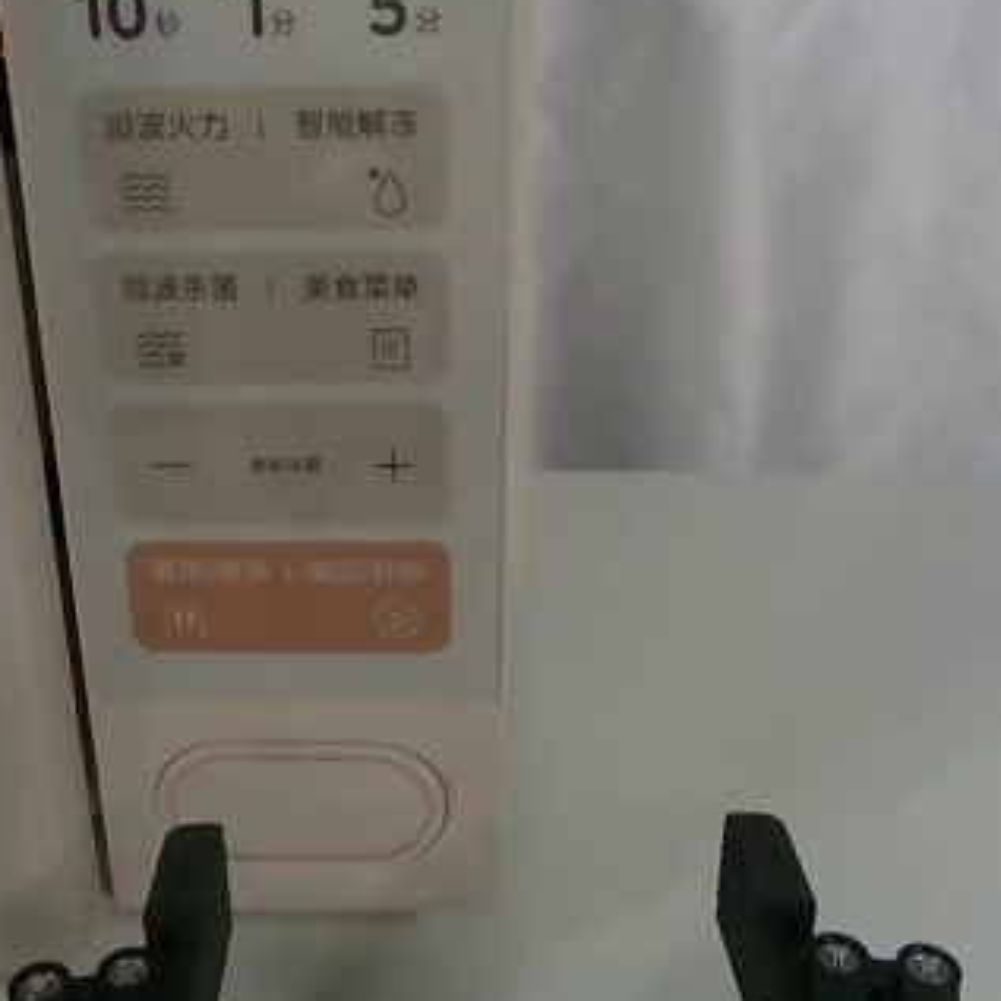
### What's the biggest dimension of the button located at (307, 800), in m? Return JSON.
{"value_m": 0.058}

